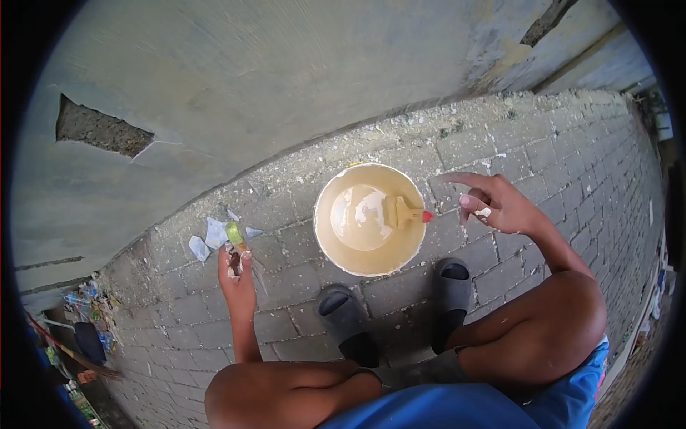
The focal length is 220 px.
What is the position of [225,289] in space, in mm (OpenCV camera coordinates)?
(-205, 126, 317)

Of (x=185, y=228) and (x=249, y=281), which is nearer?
(x=249, y=281)

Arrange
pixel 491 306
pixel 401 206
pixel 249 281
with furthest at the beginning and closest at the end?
pixel 491 306, pixel 401 206, pixel 249 281

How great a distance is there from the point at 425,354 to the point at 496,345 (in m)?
0.377

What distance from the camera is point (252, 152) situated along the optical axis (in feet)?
1.443

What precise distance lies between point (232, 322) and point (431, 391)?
333mm

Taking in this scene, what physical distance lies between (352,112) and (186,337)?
90.7cm

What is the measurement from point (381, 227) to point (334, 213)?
12.1cm

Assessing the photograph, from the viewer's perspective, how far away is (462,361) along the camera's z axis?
268 millimetres

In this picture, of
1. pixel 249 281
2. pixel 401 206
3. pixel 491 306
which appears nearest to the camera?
pixel 249 281

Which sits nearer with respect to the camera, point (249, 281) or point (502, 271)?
point (249, 281)

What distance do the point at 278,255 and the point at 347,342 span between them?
29.1 cm

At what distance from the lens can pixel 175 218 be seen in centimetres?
54.9

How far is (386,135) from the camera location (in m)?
0.551

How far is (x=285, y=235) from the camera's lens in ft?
1.844

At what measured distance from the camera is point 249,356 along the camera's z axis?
312mm

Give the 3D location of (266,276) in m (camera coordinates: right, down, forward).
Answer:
(-0.221, 0.171, 0.563)

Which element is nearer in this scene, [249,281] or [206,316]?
[249,281]

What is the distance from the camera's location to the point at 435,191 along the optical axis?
551mm

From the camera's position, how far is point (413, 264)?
549mm

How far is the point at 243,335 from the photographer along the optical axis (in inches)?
12.25

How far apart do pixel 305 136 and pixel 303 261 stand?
0.314m

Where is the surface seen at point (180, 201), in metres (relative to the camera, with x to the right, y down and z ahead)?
(-0.471, -0.036, 0.489)
